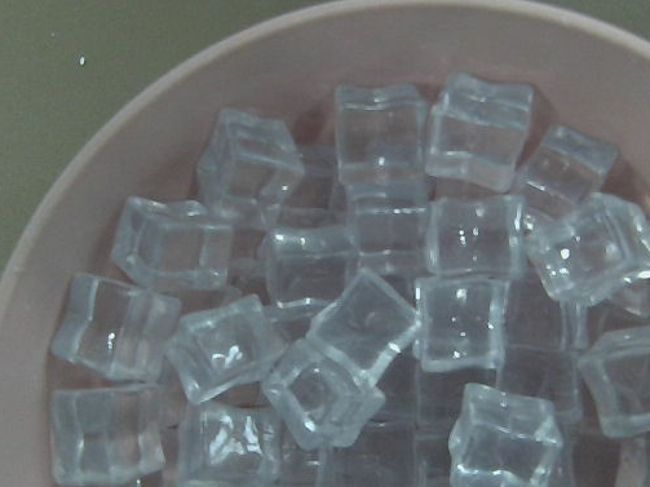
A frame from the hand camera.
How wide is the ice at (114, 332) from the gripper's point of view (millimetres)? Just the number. 25
